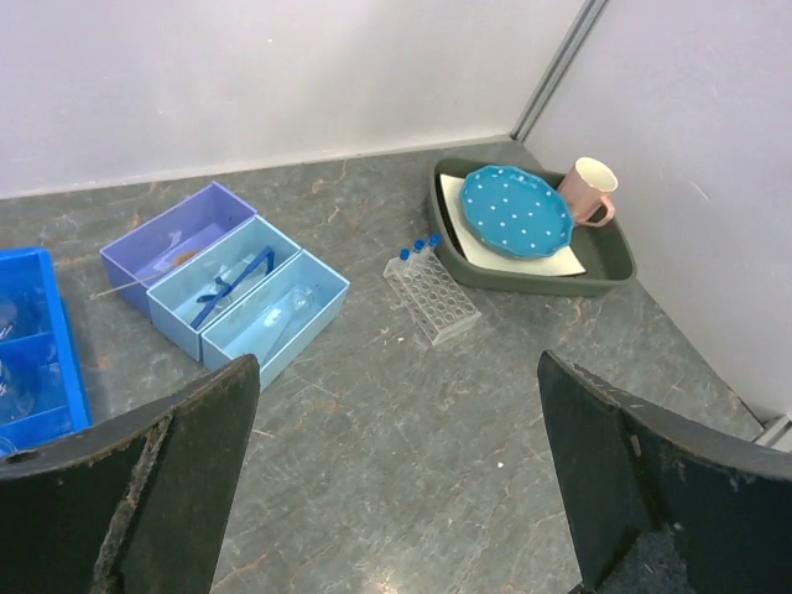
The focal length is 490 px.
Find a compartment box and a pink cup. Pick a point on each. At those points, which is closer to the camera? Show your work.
Compartment box: at (146, 253), depth ≈ 57.9 cm
Pink cup: at (589, 182), depth ≈ 81.1 cm
Compare the depths: 57.9 < 81.1
Closer to the camera: compartment box
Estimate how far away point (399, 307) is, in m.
0.688
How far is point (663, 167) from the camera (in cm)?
84.2
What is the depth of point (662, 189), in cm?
85.4
